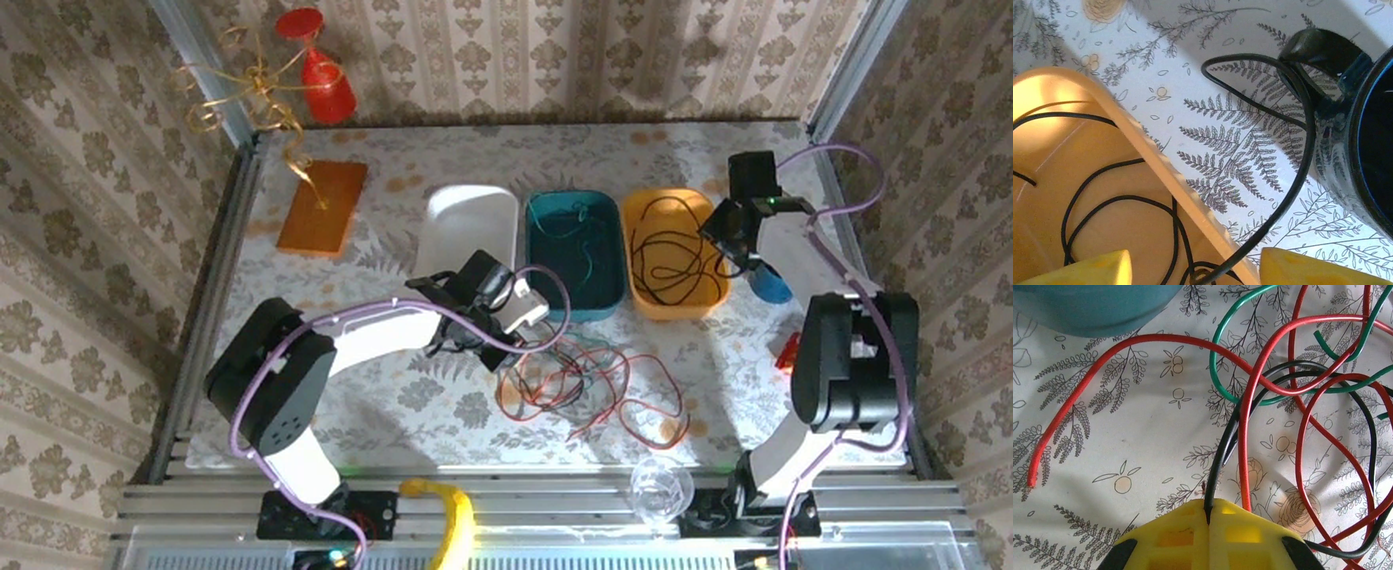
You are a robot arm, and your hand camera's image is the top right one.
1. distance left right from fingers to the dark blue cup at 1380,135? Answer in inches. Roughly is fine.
right by 4
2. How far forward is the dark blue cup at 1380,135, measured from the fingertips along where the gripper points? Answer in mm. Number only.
74
